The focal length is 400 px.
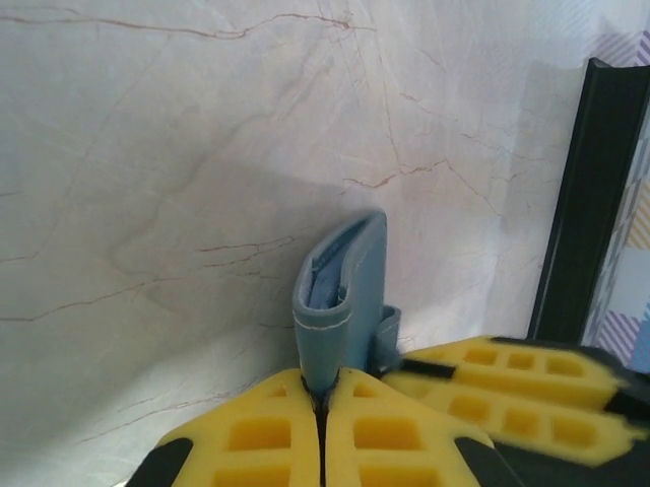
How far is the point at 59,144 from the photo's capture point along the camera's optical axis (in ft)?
0.23

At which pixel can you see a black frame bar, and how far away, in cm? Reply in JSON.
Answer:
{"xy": [590, 193], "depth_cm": 32.3}

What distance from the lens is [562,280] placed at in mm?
351

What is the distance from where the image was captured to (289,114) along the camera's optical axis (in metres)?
0.11

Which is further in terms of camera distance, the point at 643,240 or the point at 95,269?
the point at 643,240

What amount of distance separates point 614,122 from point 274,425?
13.94 inches

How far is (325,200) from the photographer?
125 millimetres

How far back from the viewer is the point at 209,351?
10.7 centimetres

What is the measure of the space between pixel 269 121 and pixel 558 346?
117 mm

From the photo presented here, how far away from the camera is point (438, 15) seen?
5.68 inches

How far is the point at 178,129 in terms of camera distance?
8.5 cm

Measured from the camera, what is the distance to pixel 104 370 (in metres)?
0.09

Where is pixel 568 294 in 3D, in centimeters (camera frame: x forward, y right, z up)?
(35.1, 22.1, -4.4)

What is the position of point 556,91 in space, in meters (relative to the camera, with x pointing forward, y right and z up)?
(0.264, 0.159, 0.103)

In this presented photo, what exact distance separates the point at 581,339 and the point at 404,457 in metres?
0.37

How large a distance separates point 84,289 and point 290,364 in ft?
0.24

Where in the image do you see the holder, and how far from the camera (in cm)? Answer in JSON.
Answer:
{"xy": [340, 289], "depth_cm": 9.8}

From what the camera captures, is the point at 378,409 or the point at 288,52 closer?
the point at 378,409

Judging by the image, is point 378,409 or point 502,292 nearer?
point 378,409
